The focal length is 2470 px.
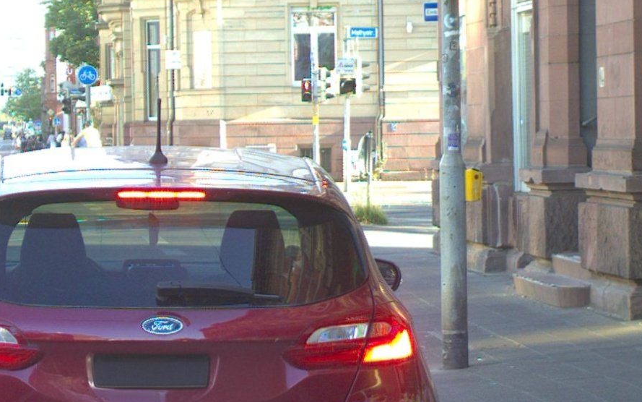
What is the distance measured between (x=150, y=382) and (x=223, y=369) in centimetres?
22

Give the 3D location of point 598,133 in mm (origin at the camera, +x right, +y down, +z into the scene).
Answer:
(2263, -545, 20213)

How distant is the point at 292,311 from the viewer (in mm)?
6899

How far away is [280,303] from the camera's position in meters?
6.95

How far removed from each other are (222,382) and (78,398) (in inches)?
17.4

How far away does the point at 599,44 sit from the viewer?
66.2ft

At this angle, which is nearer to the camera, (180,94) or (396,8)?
(396,8)

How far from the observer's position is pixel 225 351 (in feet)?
22.8

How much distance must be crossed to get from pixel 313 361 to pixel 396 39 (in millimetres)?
58751

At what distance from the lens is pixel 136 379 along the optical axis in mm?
6914

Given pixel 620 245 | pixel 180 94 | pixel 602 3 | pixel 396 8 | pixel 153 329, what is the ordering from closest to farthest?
1. pixel 153 329
2. pixel 620 245
3. pixel 602 3
4. pixel 396 8
5. pixel 180 94

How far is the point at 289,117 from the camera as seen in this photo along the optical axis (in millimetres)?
65514

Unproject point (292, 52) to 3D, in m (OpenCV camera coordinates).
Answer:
(-0.76, -3.91, 65.54)

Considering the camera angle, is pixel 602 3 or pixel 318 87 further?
pixel 318 87

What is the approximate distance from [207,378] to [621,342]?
9765 mm

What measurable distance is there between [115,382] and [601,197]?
13.5 m

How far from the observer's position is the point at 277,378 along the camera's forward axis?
701 cm

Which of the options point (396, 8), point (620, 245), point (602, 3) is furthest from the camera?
point (396, 8)

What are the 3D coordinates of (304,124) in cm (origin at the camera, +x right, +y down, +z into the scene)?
(-45, -200, 6553)

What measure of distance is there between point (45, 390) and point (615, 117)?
13806 millimetres

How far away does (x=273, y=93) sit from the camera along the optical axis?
65580 millimetres

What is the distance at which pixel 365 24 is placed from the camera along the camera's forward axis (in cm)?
6552

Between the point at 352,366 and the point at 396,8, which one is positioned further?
the point at 396,8
